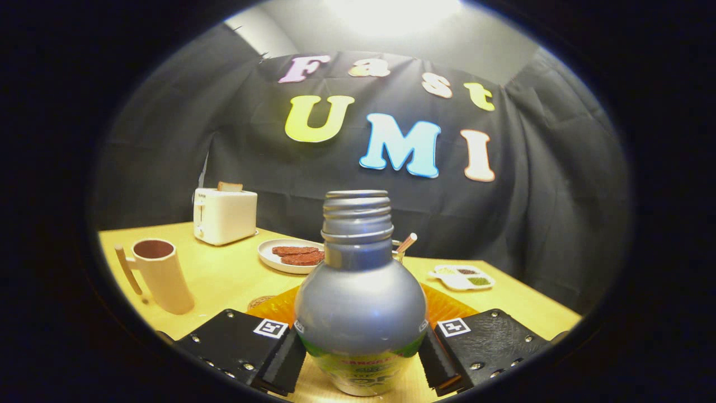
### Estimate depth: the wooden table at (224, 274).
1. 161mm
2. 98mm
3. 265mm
3.

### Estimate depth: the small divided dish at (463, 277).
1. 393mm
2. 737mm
1.

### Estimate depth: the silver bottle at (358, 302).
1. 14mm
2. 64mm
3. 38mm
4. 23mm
2.

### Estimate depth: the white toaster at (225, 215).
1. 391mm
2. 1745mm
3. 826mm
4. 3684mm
1.

